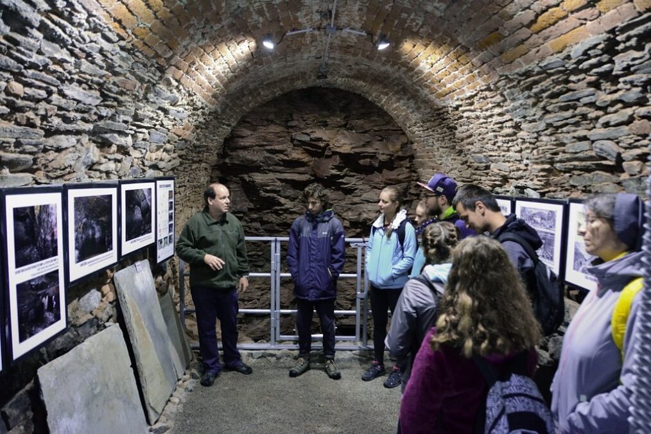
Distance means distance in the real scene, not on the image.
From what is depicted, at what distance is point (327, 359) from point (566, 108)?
3123 millimetres

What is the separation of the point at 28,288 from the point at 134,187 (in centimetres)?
153

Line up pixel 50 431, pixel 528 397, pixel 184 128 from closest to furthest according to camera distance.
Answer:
pixel 528 397, pixel 50 431, pixel 184 128

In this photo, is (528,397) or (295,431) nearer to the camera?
(528,397)

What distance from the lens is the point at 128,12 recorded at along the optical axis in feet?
8.94

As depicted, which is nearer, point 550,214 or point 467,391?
point 467,391

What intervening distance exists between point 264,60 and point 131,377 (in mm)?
3988

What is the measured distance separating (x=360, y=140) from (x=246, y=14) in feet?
13.9

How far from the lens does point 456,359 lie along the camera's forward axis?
5.03 ft

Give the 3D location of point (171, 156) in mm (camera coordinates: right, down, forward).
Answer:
(-1822, -716, 4773)

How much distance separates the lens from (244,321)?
7.32 meters

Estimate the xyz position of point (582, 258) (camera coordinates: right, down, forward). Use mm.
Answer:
(1870, 301, 2941)

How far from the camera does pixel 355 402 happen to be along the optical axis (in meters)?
3.56

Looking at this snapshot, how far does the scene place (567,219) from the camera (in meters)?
3.15

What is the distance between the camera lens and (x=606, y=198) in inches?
68.9

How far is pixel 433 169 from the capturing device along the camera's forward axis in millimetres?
6918

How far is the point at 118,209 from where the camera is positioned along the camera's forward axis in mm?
3141

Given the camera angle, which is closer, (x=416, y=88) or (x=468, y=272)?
(x=468, y=272)

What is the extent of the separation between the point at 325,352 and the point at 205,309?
1.27 m

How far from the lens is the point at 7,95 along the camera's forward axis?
2025mm

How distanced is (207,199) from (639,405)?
3.43 m

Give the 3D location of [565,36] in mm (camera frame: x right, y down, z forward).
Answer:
(1732, -1301, 2922)

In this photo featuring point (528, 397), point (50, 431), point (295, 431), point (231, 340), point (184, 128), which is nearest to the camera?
point (528, 397)
